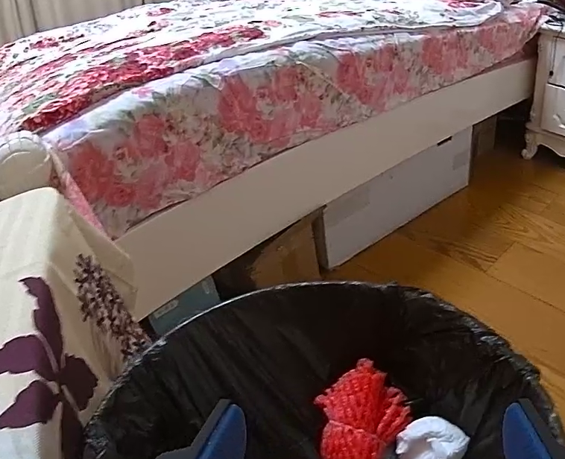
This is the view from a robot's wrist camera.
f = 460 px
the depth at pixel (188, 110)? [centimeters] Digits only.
72.2
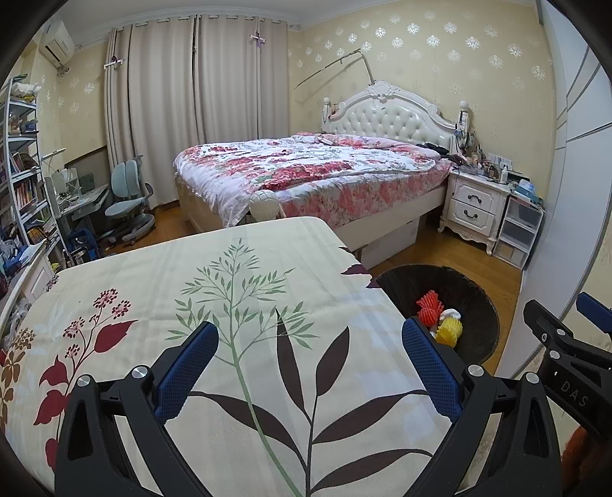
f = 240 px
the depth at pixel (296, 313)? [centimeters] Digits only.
28.3
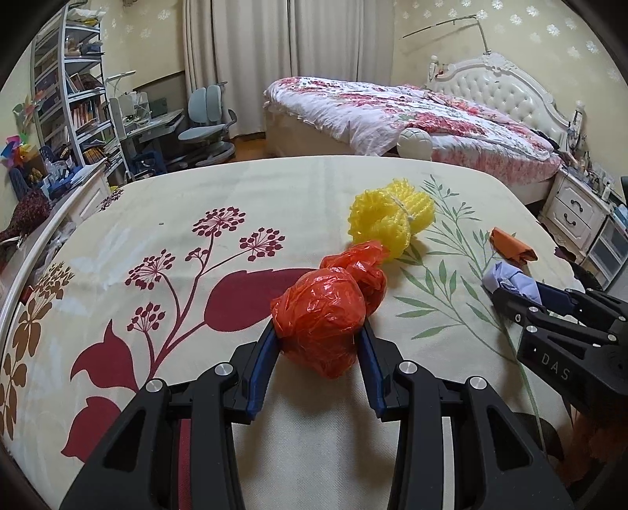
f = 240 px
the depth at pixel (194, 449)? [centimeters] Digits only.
4.0
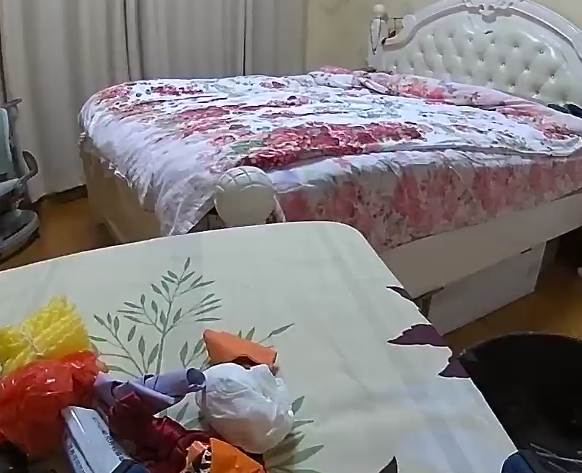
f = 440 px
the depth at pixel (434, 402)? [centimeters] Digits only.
25.0
